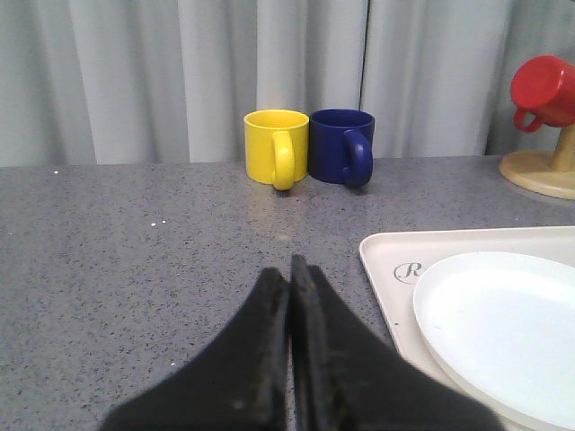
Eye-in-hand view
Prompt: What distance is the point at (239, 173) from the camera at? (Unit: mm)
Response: 636 mm

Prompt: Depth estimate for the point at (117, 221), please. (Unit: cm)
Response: 51.1 cm

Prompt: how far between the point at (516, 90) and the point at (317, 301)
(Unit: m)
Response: 0.540 m

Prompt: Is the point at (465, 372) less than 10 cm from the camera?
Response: No

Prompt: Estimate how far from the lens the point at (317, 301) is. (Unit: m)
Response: 0.096 m

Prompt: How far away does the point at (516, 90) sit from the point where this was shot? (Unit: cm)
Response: 53.9 cm

